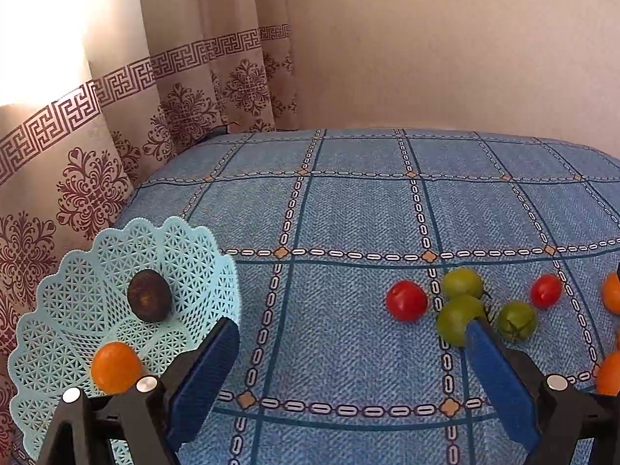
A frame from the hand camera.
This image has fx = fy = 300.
**Would it be a mistake to describe the red tomato @ (406, 299) as being to the right of the small orange fruit @ (116, 368) in this photo?**
no

**Which side should I shove the smaller green tomato @ (461, 281) from, left or right, so it slides out of the frame across the more distant side edge?**
right

**Suppose you tipped the photo onto its side so its top edge faced right. Which of the small orange fruit @ (116, 368) or the dark brown fruit @ (149, 294) would sit nearer the left edge?**
the small orange fruit

**In a top-to-bottom list of what's in the photo, would the dark brown fruit @ (149, 294) be placed ahead of the small orange fruit @ (116, 368)?**
yes

**Reading the scene left to right like a line of text, which comes first, the dark brown fruit @ (149, 294) or the red tomato @ (406, 299)?**
the dark brown fruit

**Supposing the image were spun a quarter turn four times, would the dark brown fruit @ (149, 294) lie to the right or left of the smaller green tomato @ (461, 281)?**
left

